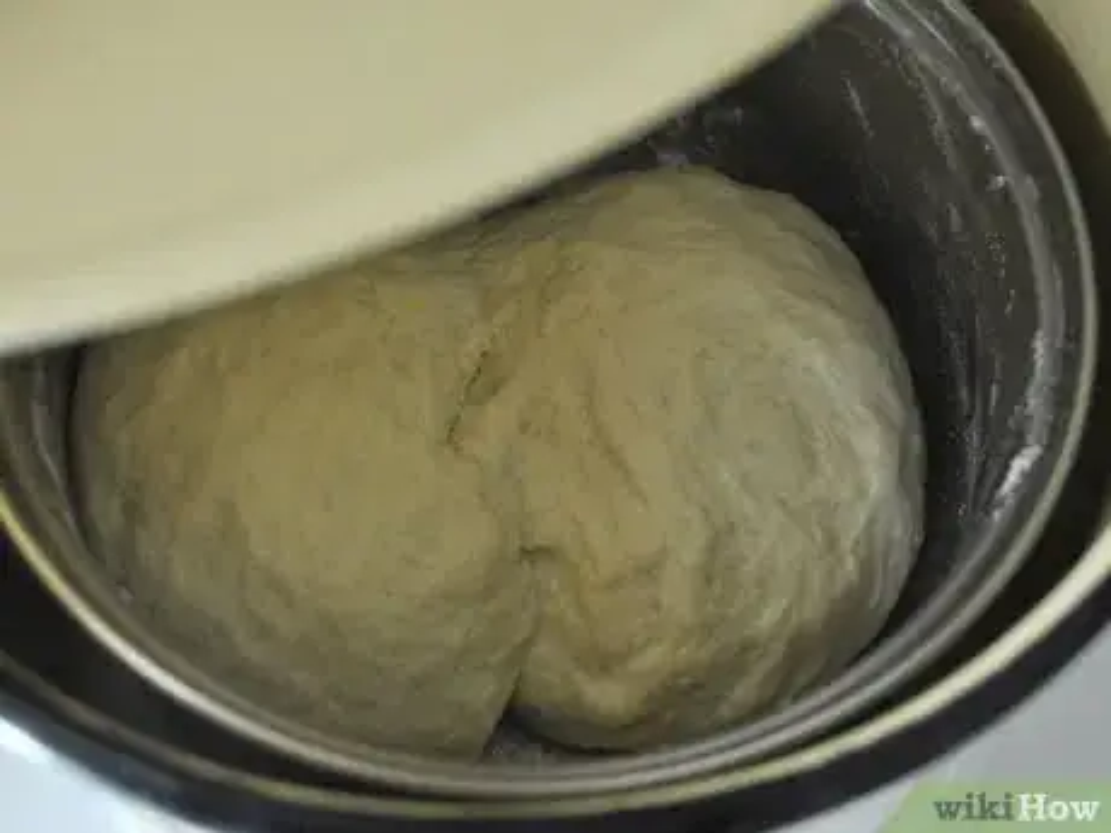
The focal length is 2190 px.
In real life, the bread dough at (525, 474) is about 16.5 centimeters long.
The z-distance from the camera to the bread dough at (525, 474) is 43.5 centimeters.
